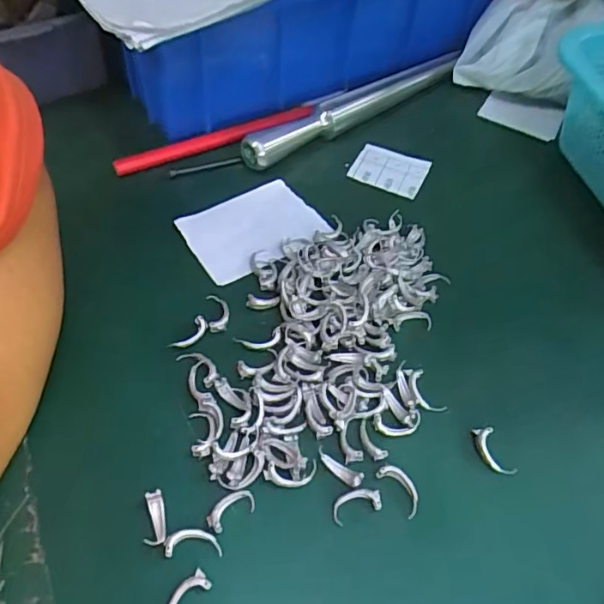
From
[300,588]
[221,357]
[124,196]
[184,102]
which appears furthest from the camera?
[184,102]

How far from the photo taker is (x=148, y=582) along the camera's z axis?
0.689 feet

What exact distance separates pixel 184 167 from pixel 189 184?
0.01 meters

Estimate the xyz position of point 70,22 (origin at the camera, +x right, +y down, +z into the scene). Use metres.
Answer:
(-0.148, -0.179, 0.352)

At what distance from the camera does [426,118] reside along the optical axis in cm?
38.7

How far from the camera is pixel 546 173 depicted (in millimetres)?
375

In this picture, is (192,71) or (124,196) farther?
(192,71)

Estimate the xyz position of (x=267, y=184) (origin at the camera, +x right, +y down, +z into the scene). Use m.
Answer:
(-0.021, -0.071, 0.336)

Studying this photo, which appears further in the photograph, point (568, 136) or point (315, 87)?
point (315, 87)

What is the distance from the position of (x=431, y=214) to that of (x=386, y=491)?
173 millimetres

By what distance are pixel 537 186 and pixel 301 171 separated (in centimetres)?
16.1

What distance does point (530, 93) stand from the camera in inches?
14.84

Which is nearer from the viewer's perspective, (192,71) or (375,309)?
(375,309)

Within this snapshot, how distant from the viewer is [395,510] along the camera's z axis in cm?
23.0

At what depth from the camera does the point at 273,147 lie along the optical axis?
339 millimetres

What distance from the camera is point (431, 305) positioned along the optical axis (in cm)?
29.1

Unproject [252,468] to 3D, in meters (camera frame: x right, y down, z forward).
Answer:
(-0.021, 0.071, 0.232)

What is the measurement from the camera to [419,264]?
304 millimetres

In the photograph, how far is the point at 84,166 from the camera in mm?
341

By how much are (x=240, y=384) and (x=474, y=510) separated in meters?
0.12

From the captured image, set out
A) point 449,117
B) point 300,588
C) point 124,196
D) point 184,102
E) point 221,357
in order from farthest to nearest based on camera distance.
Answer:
point 184,102 > point 449,117 > point 124,196 > point 221,357 > point 300,588

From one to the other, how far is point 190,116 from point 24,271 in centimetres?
31.8

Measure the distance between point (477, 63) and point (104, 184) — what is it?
27.0cm
